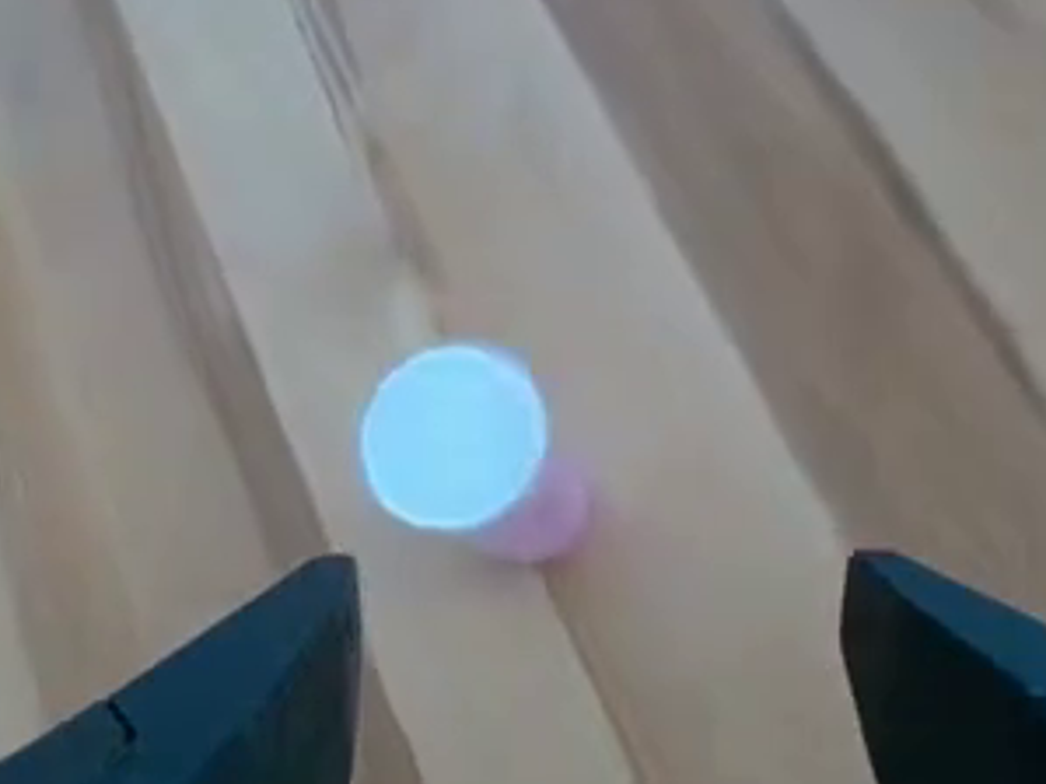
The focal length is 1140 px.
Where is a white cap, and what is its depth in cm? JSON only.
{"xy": [456, 432], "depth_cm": 16.0}
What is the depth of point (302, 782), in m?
0.084
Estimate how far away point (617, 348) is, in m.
0.224
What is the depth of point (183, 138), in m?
0.256
